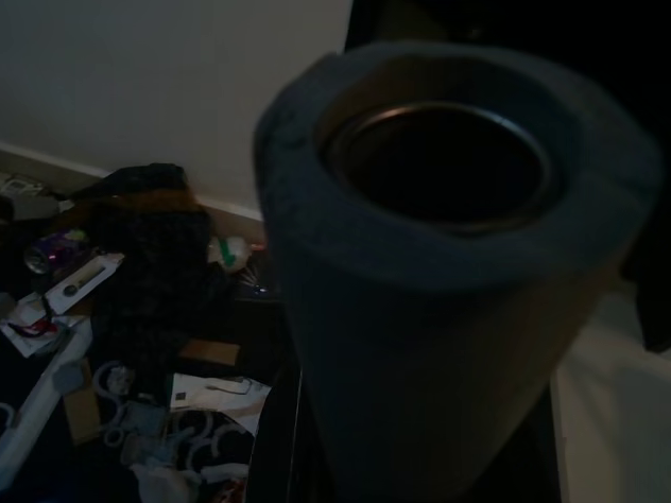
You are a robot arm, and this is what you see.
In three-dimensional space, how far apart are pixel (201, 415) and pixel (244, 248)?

Approximately 32.3 cm

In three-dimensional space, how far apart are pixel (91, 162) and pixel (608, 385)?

Approximately 116.0 cm

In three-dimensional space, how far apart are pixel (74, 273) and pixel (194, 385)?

Approximately 32.5 cm

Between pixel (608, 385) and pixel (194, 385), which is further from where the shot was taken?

Pixel (608, 385)

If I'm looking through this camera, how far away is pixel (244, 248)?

Approximately 87.9 cm

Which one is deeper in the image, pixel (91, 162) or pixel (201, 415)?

Pixel (91, 162)

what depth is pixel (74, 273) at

Approximately 80.7 cm

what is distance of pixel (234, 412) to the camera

Approximately 73.0 cm

